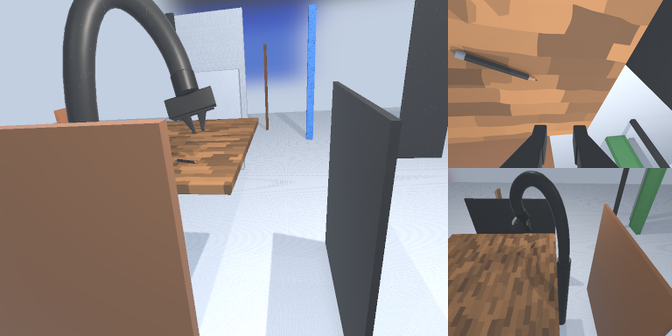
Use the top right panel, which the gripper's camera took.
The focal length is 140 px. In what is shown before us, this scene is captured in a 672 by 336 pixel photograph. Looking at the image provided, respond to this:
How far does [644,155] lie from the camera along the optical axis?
2050 millimetres

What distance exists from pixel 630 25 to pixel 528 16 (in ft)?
0.378

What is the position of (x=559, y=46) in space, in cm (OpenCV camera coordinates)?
(0.0, -4.3, 16.1)

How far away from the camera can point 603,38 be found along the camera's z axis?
16.6 cm

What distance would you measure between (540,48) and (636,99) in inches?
65.27

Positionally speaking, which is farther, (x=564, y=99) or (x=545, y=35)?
(x=564, y=99)

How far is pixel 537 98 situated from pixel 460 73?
9.8cm

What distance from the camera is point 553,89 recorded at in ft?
0.666

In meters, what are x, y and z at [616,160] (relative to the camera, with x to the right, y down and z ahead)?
(0.730, 0.985, 1.813)

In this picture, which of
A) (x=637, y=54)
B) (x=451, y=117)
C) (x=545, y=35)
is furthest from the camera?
(x=637, y=54)

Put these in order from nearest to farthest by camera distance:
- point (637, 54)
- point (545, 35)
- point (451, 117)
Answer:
1. point (545, 35)
2. point (451, 117)
3. point (637, 54)

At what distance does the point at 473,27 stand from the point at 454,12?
17mm

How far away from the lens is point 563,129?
0.916 feet

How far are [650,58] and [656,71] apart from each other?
62mm

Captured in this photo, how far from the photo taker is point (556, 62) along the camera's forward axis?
0.573ft

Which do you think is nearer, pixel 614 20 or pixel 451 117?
pixel 614 20

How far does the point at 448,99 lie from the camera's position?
0.580ft

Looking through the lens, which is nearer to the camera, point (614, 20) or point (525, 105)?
point (614, 20)

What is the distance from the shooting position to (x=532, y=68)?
173 millimetres

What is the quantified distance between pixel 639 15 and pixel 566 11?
0.085 m

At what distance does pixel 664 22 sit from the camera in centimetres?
49.7

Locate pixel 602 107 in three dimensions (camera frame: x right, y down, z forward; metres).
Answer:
(0.466, 0.256, 1.531)

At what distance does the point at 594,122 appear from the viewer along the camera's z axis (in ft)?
5.593
